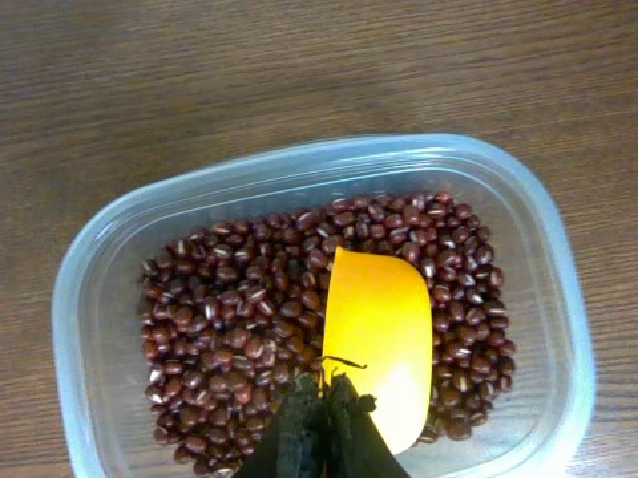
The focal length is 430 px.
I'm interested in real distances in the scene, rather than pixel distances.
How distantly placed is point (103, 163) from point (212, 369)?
12.0 cm

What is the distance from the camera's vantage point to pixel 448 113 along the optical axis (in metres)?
0.21

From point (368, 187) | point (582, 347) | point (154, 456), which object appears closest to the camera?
point (582, 347)

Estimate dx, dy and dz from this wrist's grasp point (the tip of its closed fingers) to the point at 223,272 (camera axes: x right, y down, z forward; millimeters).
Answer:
(-36, -22, 62)

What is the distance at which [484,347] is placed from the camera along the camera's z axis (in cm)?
16.0

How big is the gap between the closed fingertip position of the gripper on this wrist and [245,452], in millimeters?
80

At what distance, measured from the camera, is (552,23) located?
0.706ft

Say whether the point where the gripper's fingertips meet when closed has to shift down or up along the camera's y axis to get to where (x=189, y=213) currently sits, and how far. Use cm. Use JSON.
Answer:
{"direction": "up", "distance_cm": 4.3}

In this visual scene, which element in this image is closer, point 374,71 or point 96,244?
point 96,244

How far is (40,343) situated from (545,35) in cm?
29.0

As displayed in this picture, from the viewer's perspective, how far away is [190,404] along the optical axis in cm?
16.0

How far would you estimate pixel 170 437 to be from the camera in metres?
0.16

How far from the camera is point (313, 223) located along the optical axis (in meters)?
0.16

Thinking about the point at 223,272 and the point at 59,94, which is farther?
the point at 59,94

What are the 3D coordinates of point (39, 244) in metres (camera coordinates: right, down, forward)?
(-0.134, 0.003, 0.209)

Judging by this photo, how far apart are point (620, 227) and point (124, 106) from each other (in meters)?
0.25

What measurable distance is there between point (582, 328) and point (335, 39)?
0.17 metres

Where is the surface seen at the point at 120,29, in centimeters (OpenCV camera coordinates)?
(-10.0, -10.6, 21.9)

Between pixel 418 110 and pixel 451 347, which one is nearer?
pixel 451 347

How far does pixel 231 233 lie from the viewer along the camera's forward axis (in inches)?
6.32

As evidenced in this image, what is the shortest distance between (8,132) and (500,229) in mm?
232

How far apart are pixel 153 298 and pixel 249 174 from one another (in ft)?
0.20

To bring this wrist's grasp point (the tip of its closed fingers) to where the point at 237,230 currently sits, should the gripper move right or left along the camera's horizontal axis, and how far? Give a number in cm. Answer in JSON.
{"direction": "left", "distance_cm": 3.2}

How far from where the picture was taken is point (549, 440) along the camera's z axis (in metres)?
0.13

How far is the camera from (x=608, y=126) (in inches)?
8.26

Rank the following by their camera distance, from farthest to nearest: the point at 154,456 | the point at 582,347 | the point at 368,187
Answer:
the point at 154,456, the point at 368,187, the point at 582,347

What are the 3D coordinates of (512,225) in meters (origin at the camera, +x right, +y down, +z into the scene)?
(0.065, -0.005, 0.144)
